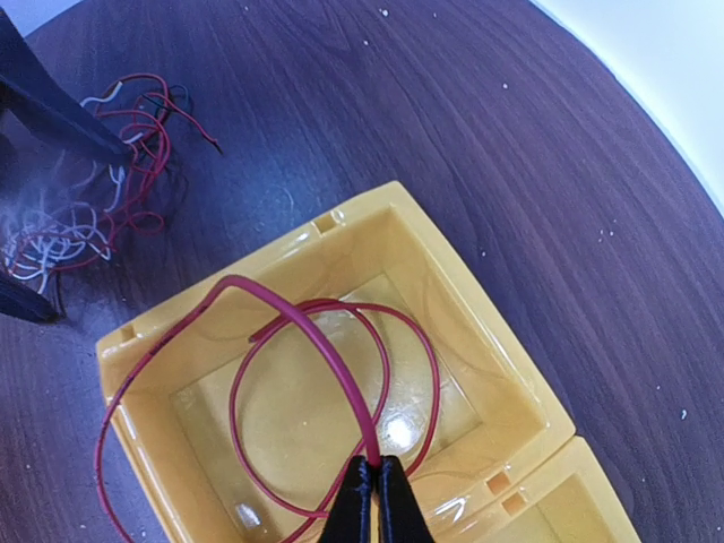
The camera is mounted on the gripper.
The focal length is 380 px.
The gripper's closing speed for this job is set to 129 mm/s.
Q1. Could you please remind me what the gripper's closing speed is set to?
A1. 129 mm/s

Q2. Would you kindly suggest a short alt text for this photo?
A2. Gripper holding a red wire above a yellow bin

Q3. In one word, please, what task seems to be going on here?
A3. Sorting

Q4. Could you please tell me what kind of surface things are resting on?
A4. A dark wood-grain tabletop

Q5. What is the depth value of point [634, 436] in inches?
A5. 7.1 in

